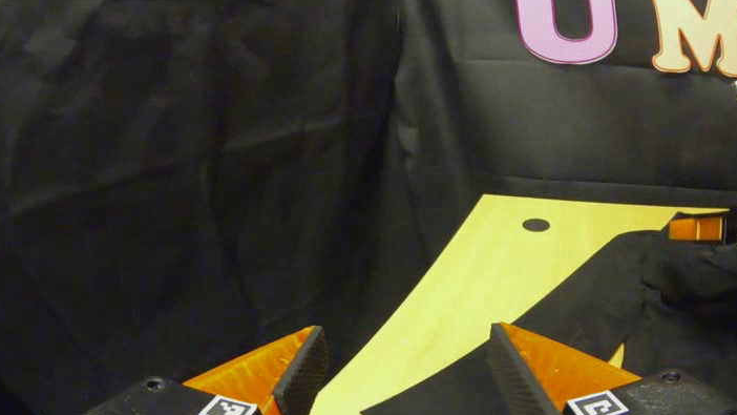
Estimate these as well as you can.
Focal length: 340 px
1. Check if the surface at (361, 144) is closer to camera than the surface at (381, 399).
no
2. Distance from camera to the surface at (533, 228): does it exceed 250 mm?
yes
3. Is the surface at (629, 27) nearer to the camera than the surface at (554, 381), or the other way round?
the surface at (554, 381)
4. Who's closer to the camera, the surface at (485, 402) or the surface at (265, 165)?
the surface at (485, 402)
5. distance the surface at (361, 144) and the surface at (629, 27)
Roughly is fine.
around 756 mm
